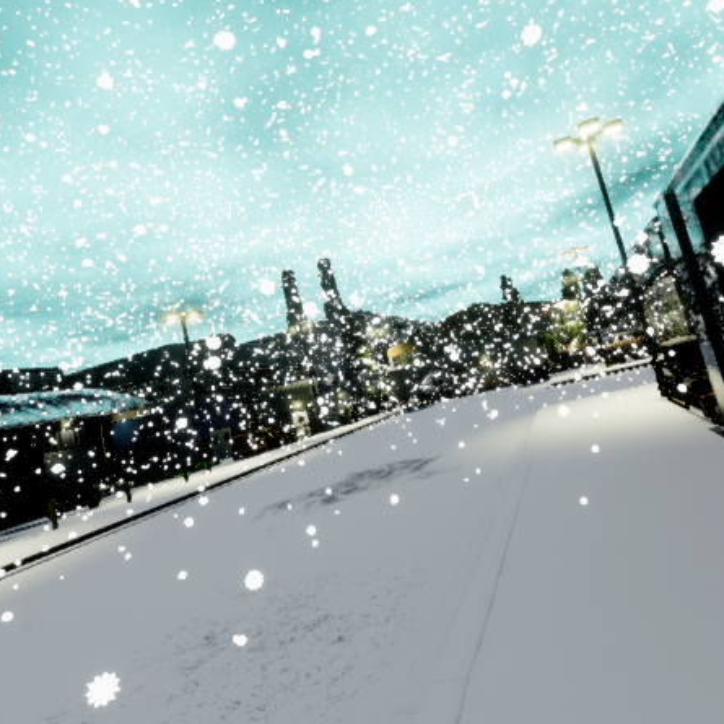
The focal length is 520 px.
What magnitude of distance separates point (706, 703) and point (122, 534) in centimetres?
1932

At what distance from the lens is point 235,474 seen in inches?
1109

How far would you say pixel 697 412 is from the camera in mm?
12881

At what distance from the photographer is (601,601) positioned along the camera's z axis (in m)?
5.04

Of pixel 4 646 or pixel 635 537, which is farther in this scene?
pixel 4 646

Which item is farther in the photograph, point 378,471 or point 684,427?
point 378,471

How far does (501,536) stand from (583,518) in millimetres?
1194

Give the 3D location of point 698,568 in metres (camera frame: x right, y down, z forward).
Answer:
(3.33, 2.01, 5.08)

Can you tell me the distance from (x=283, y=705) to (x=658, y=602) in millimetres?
3641

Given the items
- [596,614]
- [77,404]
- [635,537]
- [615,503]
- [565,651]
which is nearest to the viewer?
[565,651]

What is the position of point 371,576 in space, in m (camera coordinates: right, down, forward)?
(0.21, 3.20, 8.30)

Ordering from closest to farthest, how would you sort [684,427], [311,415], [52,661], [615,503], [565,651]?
[565,651]
[615,503]
[52,661]
[684,427]
[311,415]

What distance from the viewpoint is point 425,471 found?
16317 mm

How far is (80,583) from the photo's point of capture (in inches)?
526

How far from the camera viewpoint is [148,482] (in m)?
38.4

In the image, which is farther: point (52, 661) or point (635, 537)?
point (52, 661)

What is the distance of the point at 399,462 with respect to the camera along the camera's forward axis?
63.8 ft

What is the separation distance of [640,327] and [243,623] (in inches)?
2683

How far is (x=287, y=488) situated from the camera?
20.2 m

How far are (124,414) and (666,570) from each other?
46.4m

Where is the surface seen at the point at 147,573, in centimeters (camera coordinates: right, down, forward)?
(-464, 457, 1254)

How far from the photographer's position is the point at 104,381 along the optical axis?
153 ft

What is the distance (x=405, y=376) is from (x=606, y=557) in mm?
44622
